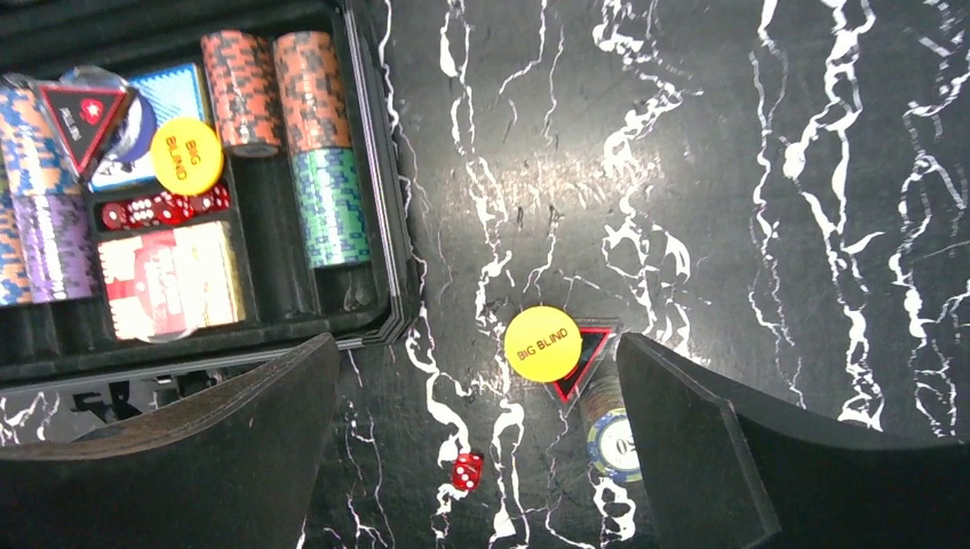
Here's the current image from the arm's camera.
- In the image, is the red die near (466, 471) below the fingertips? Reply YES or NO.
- YES.
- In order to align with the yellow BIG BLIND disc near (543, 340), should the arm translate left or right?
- Right, judging by the image.
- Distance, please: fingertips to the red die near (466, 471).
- 0.219 metres in a straight line.
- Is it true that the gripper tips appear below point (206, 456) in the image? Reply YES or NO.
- NO.
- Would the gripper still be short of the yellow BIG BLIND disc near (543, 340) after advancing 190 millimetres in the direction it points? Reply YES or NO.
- NO
